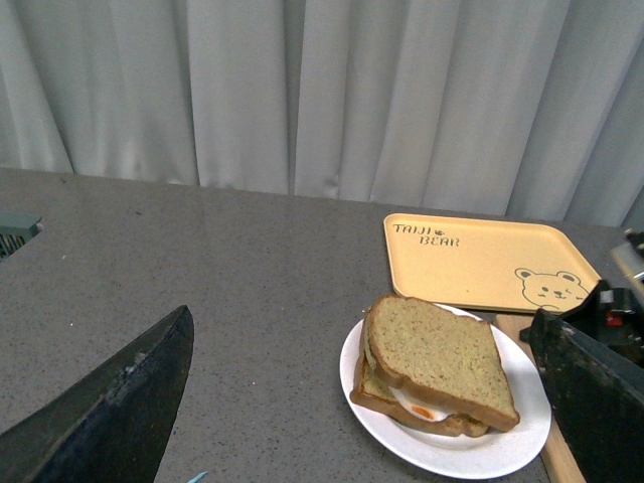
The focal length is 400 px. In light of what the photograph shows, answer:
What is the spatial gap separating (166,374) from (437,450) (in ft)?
1.06

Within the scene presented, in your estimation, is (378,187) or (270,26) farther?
(378,187)

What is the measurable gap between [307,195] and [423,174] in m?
0.22

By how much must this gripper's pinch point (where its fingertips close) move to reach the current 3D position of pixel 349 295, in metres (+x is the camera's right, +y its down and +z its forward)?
(0.027, 0.045, 0.431)

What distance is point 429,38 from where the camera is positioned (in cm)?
58.3

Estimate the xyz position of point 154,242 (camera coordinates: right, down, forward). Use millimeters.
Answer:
(-255, -8, 611)

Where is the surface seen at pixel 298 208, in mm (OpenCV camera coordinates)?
(-42, -70, 728)

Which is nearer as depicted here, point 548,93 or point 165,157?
point 548,93

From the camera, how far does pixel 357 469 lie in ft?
1.12

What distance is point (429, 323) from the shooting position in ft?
1.30

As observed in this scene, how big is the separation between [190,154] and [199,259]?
273mm

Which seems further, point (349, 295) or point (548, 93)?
point (548, 93)

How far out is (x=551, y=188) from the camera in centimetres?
71.8

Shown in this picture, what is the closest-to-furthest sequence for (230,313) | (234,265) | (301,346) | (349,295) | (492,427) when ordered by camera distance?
(492,427)
(301,346)
(230,313)
(349,295)
(234,265)

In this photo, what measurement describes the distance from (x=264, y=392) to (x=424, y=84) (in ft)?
1.65

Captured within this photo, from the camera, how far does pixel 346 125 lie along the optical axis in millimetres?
688

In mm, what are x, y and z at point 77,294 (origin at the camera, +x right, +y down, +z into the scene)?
(-307, 59, 503)

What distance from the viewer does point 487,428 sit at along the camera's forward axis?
1.193 ft

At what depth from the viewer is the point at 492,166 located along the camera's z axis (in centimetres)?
70.0

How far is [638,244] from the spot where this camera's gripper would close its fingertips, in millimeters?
290

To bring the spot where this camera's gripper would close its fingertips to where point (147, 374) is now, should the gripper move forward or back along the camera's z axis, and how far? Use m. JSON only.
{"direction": "back", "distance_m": 0.026}

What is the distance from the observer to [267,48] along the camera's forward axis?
623 millimetres

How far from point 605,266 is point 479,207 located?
8.66 inches

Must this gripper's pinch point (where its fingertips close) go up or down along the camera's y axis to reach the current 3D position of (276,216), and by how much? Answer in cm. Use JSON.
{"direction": "up", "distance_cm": 7.1}

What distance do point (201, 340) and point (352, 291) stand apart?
20.4 cm

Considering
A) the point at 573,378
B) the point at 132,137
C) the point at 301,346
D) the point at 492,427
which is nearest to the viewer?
the point at 573,378

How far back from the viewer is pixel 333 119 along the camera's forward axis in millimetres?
675
